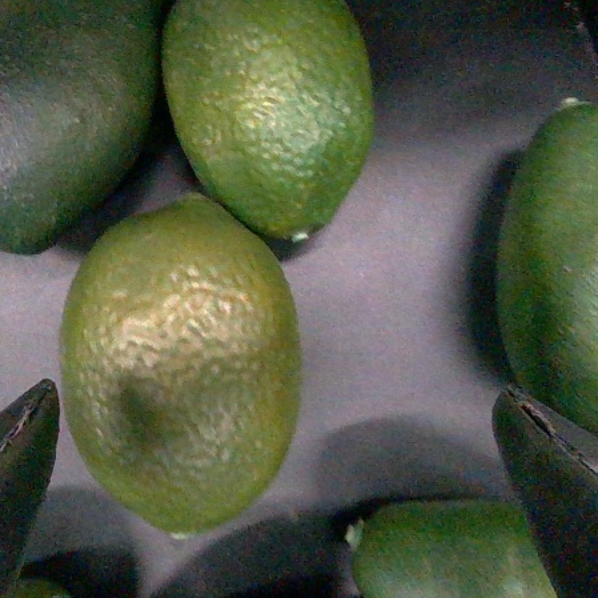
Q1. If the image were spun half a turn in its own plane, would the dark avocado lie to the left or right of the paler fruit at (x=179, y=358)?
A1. right

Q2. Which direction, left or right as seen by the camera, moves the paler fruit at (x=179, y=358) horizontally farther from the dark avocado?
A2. right

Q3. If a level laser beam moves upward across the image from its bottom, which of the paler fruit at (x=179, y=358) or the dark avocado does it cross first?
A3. the paler fruit

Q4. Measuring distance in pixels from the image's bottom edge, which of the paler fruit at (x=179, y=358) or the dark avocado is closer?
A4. the paler fruit

